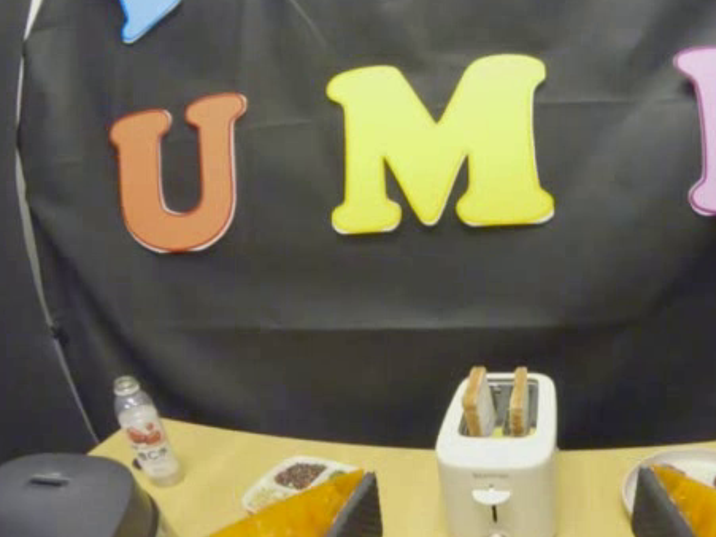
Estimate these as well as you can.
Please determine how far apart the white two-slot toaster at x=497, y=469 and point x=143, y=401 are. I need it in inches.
20.5 in
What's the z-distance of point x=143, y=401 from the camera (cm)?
69.5 cm
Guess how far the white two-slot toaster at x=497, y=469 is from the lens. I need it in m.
0.454 m
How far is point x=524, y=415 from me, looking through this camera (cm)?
53.0 cm
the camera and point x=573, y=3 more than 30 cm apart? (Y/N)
Y
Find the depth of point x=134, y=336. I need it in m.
0.999 m
